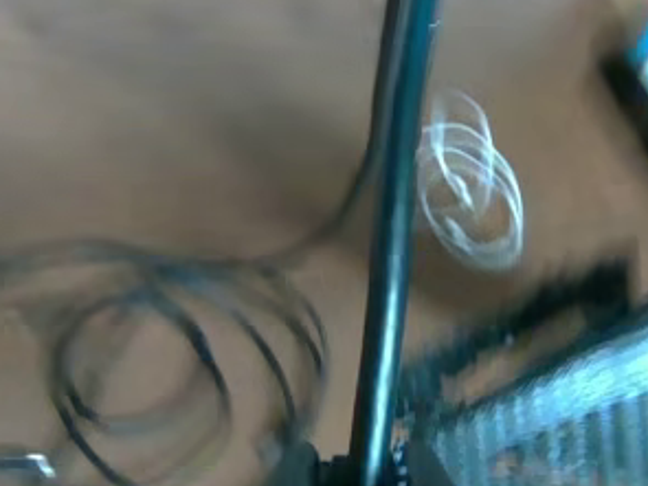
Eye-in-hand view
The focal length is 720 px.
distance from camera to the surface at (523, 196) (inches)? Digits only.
27.4

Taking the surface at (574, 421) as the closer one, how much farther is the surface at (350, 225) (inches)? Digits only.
17.8

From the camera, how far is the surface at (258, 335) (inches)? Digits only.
19.4

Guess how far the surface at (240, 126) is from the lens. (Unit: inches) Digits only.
22.6

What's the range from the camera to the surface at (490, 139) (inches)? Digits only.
28.1

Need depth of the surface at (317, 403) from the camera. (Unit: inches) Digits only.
19.2

